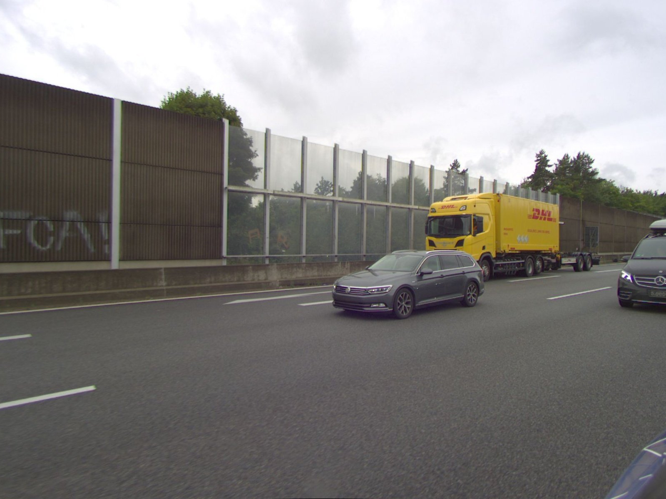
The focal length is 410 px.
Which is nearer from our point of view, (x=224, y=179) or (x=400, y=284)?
(x=400, y=284)

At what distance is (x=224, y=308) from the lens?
10.4m

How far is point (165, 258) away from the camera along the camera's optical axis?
48.3 ft

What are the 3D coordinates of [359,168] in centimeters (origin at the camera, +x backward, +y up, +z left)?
(-2147, 405, -138)

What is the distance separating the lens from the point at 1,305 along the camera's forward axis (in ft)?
33.6

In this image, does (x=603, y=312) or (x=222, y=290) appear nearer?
(x=603, y=312)

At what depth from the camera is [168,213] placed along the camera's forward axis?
14.8 meters

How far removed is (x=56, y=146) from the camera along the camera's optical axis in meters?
12.5

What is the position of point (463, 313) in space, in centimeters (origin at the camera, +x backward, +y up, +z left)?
(-949, -140, -296)

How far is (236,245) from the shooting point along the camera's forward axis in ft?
97.3

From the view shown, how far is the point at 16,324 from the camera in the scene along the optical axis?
816 centimetres

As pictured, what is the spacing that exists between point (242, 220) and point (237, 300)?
1655cm

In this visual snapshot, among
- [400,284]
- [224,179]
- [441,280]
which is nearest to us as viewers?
[400,284]

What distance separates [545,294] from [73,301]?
46.0 ft

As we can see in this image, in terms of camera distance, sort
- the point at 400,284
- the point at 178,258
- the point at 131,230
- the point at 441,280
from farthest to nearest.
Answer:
1. the point at 178,258
2. the point at 131,230
3. the point at 441,280
4. the point at 400,284

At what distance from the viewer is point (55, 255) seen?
12534 mm

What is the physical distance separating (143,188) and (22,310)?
534cm

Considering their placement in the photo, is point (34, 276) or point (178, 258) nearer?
point (34, 276)

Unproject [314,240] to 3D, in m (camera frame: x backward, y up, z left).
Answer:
(-51.19, 1.05, 2.29)

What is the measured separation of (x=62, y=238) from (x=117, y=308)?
4062 mm

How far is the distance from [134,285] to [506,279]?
51.4 ft

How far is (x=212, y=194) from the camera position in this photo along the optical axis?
1589 centimetres

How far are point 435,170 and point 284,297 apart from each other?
16420mm
